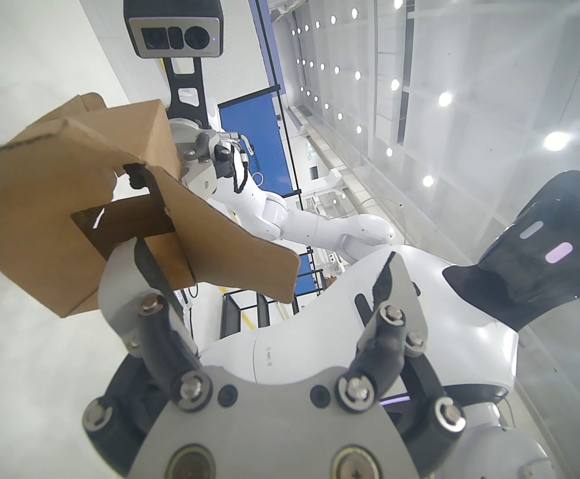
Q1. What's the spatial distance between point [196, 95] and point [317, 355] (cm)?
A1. Around 43 centimetres, point to point.

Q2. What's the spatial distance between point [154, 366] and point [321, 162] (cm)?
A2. Around 698 centimetres, point to point.

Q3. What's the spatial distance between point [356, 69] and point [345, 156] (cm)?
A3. Around 209 centimetres, point to point.

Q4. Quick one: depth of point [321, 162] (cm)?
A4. Point [321, 162] sits about 646 centimetres away.

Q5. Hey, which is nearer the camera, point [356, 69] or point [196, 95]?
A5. point [196, 95]

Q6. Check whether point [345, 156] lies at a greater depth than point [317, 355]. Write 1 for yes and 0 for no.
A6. 1

